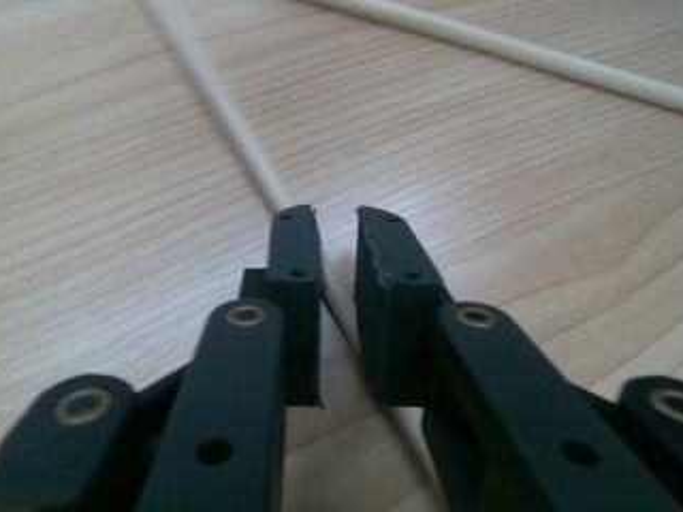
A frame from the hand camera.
How far does the surface at [22, 67] sit from the surface at [263, 252]? Round it. Spell it out.
Answer:
four inches
How far is the surface at [679, 222] from me, looking through this camera? Round it. Spell it out.
Answer:
five inches
how far between the surface at [485, 212] and the surface at [37, 391]
Round it. Spell it out.
Answer:
five inches
How far is the surface at [348, 48] from the surface at [679, 222]? Round it. Spell it out.
Answer:
four inches
Which is at a greater distance from the camera, the surface at [626, 158] or the surface at [263, 252]?
Answer:
the surface at [626, 158]
How far from the camera would you say the surface at [485, 212] is? Round it. Spell it out.
Answer:
five inches
